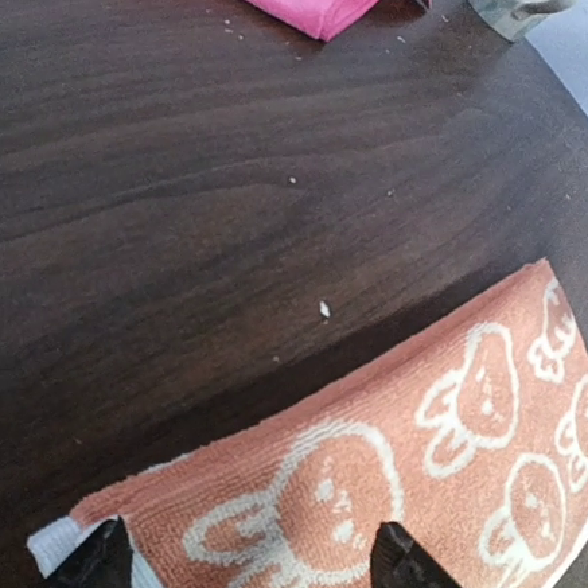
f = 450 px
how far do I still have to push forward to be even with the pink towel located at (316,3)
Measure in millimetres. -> 198mm.
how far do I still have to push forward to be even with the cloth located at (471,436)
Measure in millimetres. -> 53mm.
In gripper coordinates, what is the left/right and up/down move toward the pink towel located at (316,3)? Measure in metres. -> The gripper should go 0.036m right and 0.157m up.
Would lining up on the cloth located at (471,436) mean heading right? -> yes
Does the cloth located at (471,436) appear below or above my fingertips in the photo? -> In the photo, the cloth located at (471,436) is above the fingertips.
